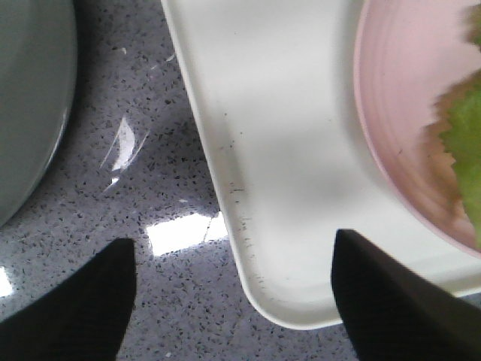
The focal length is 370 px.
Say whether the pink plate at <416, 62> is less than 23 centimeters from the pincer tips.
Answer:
yes
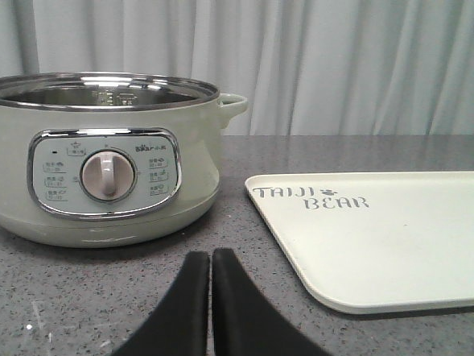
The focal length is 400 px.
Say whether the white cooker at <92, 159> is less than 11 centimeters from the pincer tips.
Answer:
no
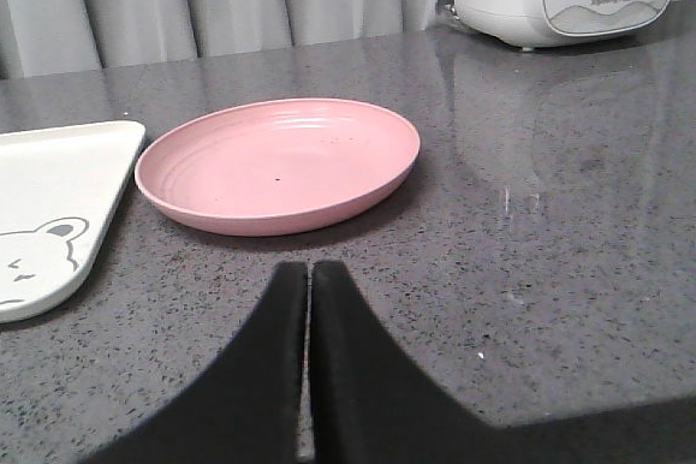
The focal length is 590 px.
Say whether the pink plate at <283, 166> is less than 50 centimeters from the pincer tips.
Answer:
yes
